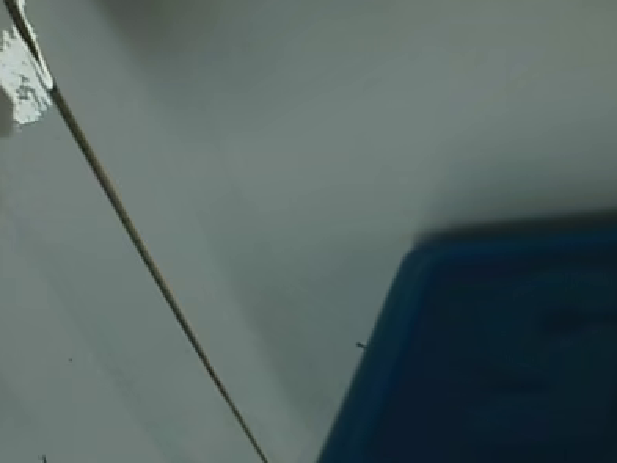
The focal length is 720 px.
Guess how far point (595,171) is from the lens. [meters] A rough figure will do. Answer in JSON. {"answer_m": 0.13}
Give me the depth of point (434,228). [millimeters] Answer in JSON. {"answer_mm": 147}
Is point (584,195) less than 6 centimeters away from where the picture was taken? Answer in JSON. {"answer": false}
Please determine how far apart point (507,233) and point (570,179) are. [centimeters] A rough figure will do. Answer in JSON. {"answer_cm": 2}
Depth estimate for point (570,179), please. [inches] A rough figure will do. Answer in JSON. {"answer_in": 5}
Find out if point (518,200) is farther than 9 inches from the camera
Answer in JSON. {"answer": false}
